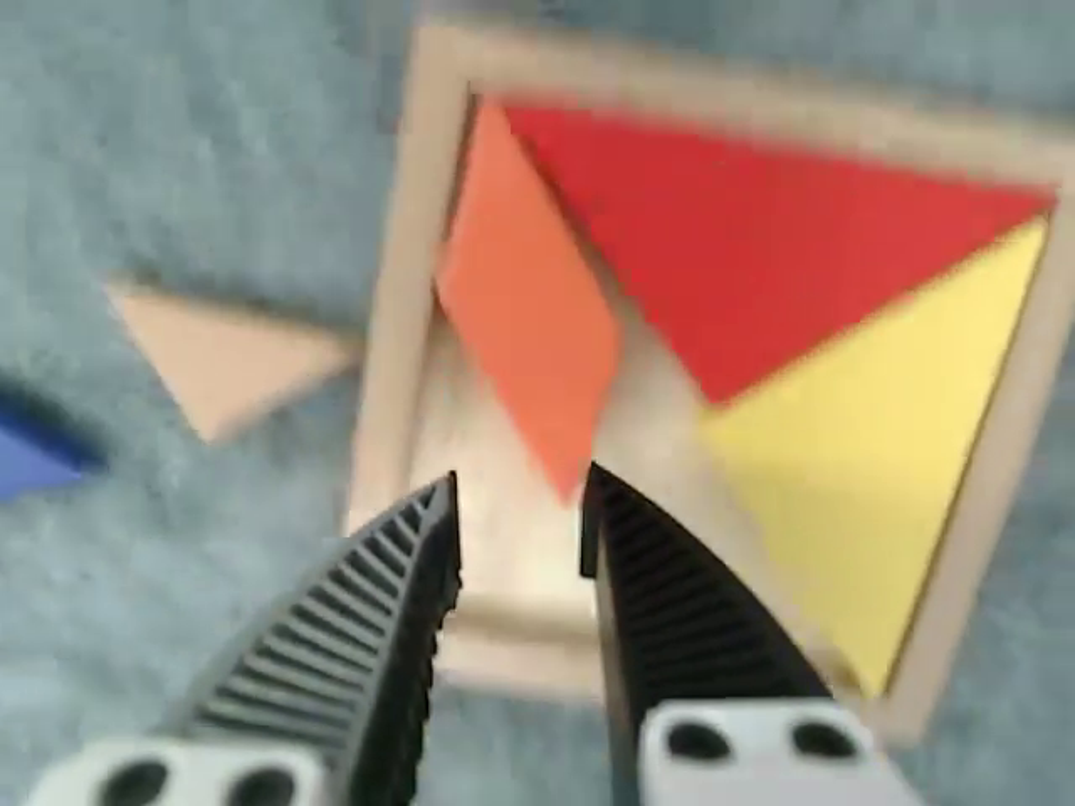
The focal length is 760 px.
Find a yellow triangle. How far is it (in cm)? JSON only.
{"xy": [845, 452], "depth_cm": 14.7}
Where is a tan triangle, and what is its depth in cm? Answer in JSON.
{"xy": [229, 361], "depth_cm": 14.1}
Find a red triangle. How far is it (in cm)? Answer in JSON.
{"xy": [751, 247], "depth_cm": 13.9}
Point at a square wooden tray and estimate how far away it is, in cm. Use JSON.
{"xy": [521, 637], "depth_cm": 15.4}
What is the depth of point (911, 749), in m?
0.168
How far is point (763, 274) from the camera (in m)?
0.140
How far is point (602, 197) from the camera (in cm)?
13.8
